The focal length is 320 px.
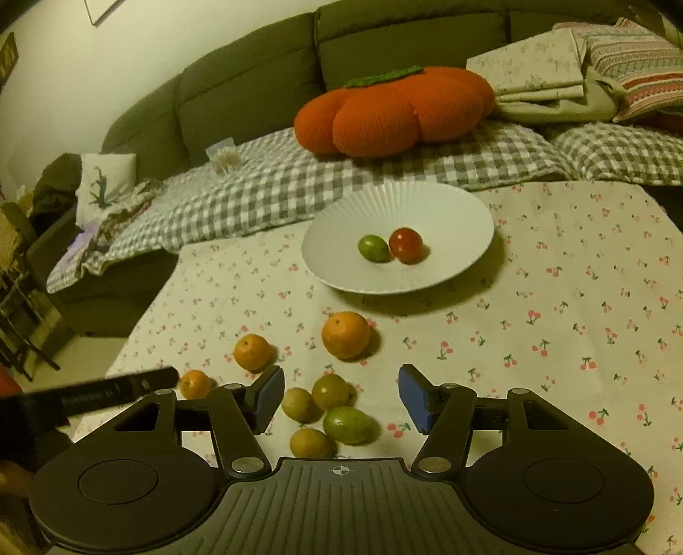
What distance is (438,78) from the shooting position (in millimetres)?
383

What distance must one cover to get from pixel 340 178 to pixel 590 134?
44.5 cm

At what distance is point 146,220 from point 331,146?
0.509 meters

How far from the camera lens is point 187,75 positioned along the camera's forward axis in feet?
2.991

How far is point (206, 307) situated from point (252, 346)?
0.155 metres

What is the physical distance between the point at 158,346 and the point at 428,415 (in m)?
0.397

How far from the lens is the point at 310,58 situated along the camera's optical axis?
0.778 m

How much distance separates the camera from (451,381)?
8.87 inches

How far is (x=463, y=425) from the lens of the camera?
72 millimetres

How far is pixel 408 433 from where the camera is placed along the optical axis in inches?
8.09

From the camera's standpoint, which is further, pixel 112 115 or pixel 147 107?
pixel 112 115

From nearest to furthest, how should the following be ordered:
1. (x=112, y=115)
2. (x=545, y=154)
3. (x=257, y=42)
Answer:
(x=545, y=154) → (x=257, y=42) → (x=112, y=115)

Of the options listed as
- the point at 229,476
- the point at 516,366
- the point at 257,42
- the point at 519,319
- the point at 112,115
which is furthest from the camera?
the point at 112,115

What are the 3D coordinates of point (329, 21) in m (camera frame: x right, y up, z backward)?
(-0.042, 0.851, -0.717)

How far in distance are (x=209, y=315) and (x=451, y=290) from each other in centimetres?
29.3

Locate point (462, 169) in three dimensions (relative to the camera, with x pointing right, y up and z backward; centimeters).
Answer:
(16.7, 17.6, -40.0)

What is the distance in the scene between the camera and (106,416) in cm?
30.4

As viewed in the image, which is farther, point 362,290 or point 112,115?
point 112,115

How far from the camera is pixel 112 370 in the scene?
36.8 centimetres

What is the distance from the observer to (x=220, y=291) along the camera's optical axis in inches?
16.47

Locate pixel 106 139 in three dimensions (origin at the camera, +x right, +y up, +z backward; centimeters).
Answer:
(-114.0, 75.1, -108.2)

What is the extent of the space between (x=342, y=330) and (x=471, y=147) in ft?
1.156

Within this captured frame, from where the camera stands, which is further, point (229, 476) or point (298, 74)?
point (298, 74)
